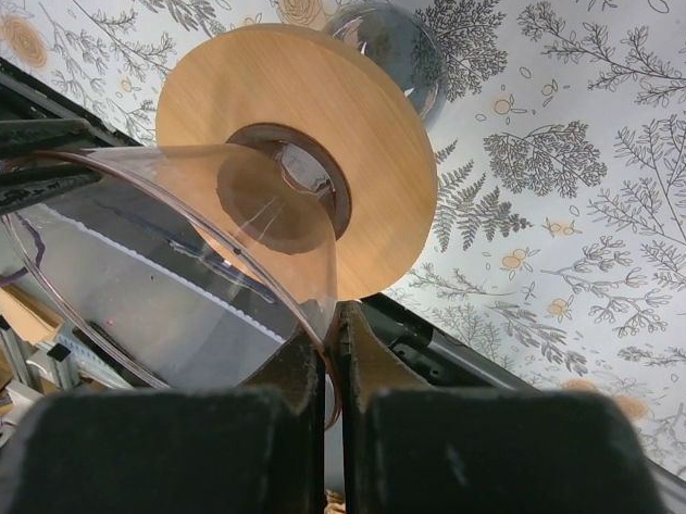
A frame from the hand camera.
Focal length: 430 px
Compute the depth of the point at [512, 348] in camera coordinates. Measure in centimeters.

38.6 cm

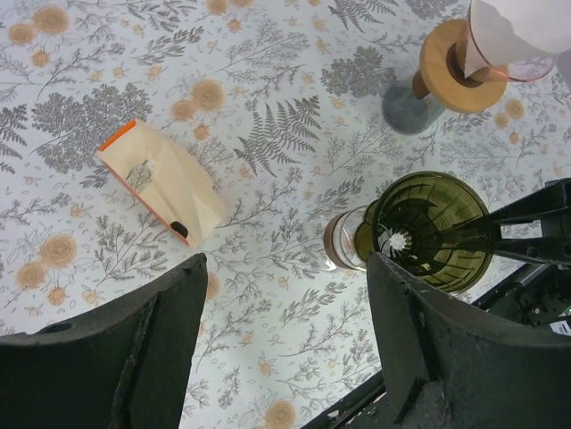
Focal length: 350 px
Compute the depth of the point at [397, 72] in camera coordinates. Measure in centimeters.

57.2 cm

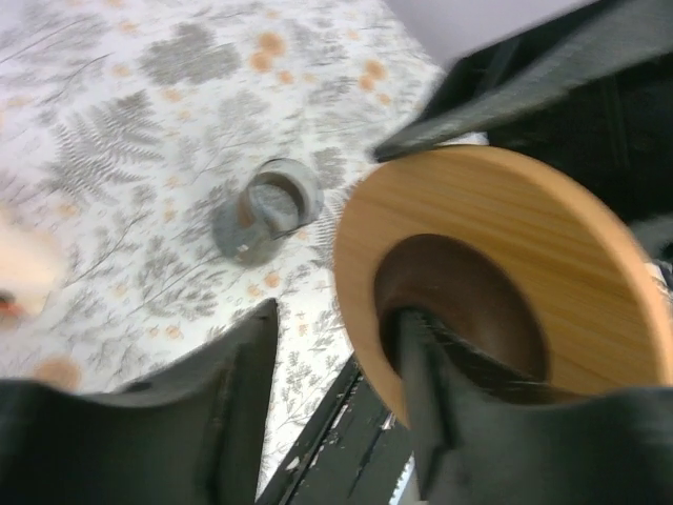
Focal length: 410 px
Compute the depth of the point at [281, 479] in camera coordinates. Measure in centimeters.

44.8 cm

